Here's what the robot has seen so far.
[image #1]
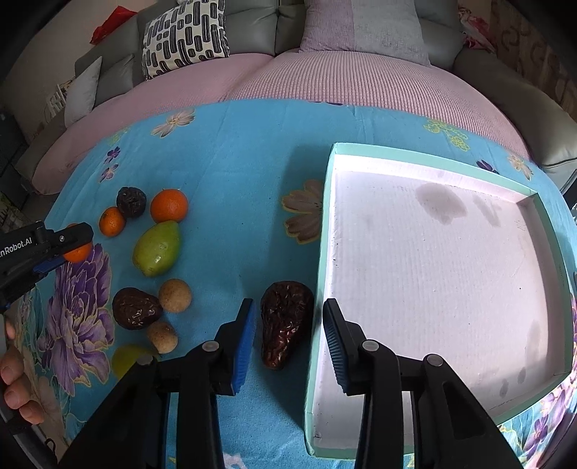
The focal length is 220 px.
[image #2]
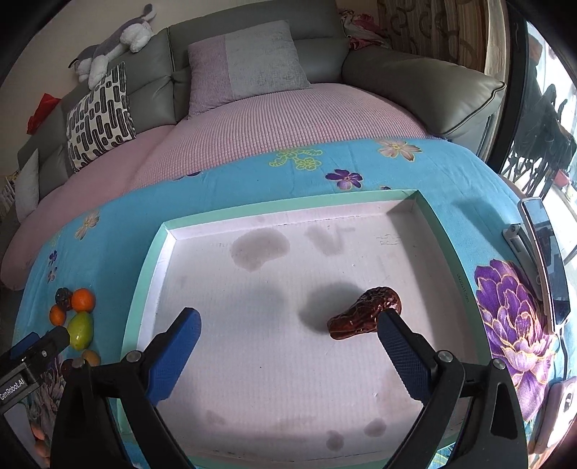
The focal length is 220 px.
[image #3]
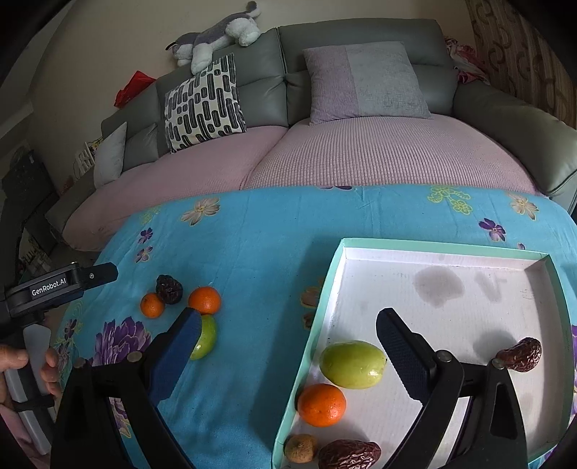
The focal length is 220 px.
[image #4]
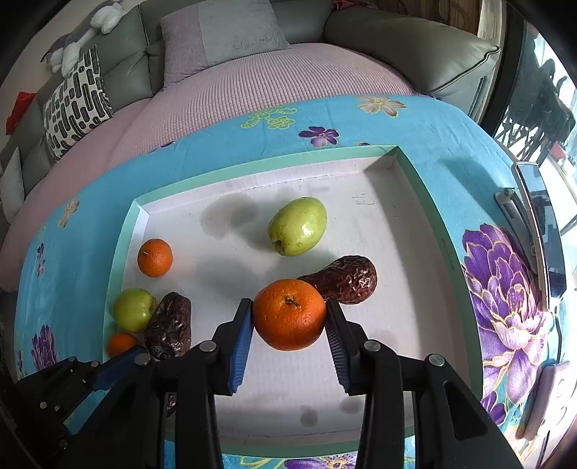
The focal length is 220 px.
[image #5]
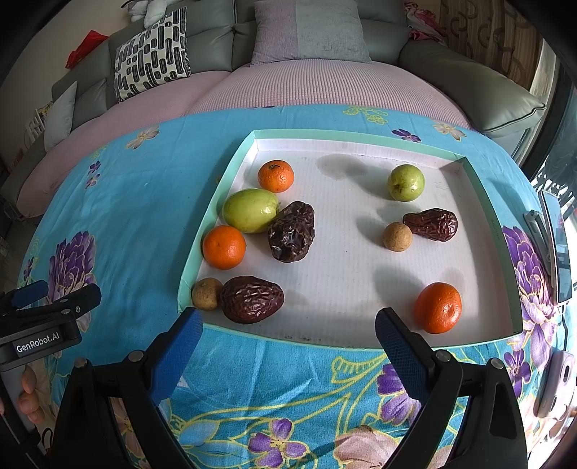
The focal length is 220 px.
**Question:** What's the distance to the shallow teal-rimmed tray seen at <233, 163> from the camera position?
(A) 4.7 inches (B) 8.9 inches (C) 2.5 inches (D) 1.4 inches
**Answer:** (B) 8.9 inches

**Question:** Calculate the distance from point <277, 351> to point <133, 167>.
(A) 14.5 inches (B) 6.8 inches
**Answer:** (A) 14.5 inches

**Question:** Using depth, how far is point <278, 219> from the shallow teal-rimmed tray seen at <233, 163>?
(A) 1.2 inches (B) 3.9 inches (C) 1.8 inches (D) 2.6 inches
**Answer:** (B) 3.9 inches

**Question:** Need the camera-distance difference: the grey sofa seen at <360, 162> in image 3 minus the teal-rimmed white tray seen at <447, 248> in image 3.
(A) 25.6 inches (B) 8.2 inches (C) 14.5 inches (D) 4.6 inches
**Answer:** (B) 8.2 inches

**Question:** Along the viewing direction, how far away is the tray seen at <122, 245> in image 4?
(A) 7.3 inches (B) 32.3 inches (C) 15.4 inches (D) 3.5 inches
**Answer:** (A) 7.3 inches

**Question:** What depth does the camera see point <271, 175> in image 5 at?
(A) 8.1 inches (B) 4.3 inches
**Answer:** (A) 8.1 inches

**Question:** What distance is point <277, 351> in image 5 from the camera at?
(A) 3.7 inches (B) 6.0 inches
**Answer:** (B) 6.0 inches

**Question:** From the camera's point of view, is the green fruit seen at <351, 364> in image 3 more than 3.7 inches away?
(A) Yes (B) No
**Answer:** (A) Yes

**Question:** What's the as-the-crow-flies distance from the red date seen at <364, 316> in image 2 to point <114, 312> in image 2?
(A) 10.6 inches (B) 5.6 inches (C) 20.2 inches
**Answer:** (A) 10.6 inches

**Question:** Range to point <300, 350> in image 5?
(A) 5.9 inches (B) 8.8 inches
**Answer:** (A) 5.9 inches

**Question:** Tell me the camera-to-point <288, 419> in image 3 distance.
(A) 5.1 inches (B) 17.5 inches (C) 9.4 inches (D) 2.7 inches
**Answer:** (A) 5.1 inches

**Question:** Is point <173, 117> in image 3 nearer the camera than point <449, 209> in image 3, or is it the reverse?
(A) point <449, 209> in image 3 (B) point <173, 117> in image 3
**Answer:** (A) point <449, 209> in image 3

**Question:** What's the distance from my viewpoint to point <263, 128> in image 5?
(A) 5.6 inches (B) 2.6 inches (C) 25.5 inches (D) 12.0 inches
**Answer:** (D) 12.0 inches

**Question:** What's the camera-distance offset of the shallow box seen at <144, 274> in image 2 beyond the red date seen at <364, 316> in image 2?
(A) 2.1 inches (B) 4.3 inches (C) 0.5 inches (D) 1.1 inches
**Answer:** (A) 2.1 inches

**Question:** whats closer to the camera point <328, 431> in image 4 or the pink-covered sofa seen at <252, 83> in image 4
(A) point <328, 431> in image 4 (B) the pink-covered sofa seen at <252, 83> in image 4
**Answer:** (A) point <328, 431> in image 4

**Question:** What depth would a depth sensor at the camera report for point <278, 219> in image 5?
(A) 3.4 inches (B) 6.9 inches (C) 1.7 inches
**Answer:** (B) 6.9 inches

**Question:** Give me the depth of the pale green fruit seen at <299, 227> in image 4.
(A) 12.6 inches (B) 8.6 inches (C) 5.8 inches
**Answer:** (C) 5.8 inches

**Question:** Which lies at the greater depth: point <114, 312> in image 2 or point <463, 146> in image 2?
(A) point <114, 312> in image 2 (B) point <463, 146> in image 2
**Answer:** (B) point <463, 146> in image 2

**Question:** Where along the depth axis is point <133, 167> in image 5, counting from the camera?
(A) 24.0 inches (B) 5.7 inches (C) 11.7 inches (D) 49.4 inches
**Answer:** (C) 11.7 inches

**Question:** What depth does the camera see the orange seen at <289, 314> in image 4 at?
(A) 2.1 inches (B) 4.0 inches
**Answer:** (B) 4.0 inches

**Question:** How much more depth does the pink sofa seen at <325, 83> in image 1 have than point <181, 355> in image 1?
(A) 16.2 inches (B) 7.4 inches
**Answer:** (B) 7.4 inches

